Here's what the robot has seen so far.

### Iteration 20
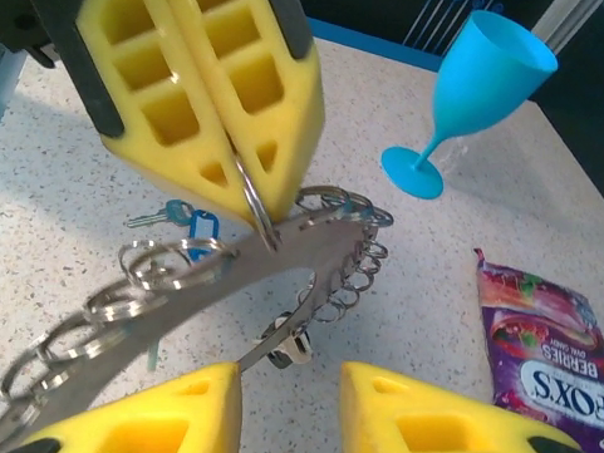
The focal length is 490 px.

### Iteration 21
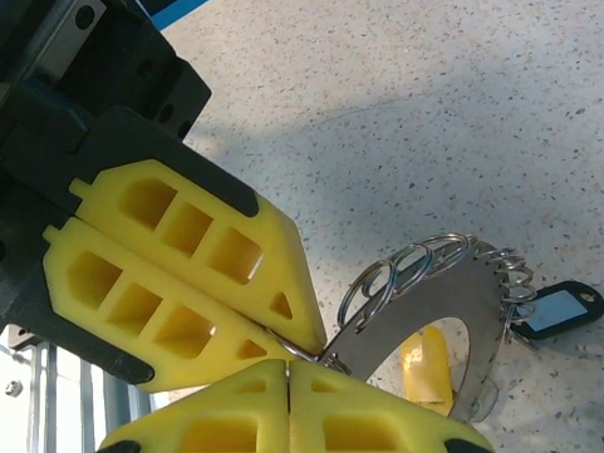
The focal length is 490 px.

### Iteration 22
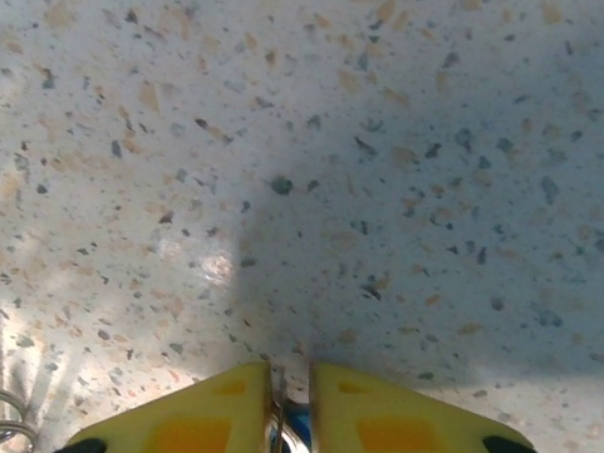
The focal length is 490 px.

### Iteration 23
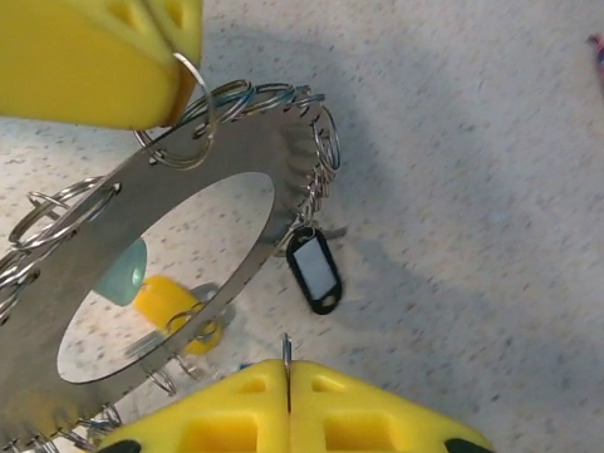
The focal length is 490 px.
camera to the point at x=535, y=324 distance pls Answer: 259 millimeters.
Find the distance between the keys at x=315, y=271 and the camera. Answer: 241 millimeters.
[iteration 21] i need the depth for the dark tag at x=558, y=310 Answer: 231 millimeters.
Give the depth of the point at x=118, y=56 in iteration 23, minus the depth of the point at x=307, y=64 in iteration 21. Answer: -338 millimeters.
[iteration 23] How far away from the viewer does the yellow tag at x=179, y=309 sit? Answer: 226 millimeters.
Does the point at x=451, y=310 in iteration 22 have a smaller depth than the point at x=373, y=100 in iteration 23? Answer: Yes.
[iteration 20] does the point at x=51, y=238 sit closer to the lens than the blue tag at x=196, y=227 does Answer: Yes.
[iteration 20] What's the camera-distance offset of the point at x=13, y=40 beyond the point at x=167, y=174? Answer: 26 millimeters.
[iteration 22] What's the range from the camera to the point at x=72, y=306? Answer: 101 millimeters.
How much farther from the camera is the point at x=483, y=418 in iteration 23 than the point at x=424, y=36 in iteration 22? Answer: 162 millimeters.
